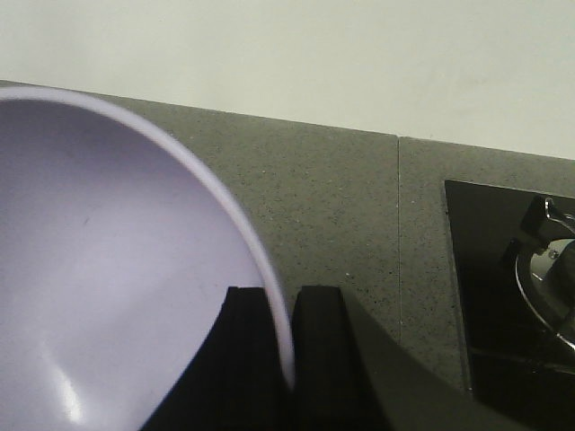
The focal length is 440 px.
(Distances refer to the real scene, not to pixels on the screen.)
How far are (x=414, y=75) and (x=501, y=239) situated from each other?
0.255m

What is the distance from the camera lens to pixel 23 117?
113mm

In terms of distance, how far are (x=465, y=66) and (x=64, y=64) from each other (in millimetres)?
612

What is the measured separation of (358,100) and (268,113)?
0.143 m

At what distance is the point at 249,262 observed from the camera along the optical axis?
0.440 ft

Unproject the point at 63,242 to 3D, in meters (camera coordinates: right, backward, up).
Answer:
(-0.078, -0.155, -0.015)

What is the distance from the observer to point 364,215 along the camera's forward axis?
53.5 cm

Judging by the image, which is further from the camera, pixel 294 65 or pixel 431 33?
pixel 294 65

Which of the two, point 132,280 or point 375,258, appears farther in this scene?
point 375,258

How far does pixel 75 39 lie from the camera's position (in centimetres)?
68.1

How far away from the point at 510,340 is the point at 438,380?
1.288 feet

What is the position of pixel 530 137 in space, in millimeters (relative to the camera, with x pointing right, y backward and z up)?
(357, -645, 92)

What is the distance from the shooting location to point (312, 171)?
0.601 m

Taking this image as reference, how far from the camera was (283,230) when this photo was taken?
0.510 meters

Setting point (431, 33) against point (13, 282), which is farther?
point (431, 33)

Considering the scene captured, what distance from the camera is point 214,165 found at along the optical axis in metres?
0.598

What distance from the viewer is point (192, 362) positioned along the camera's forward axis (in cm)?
8.2

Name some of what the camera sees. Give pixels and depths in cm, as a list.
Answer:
- metal burner (529, 269): 46.6 cm
- lavender bowl (108, 269): 15.8 cm
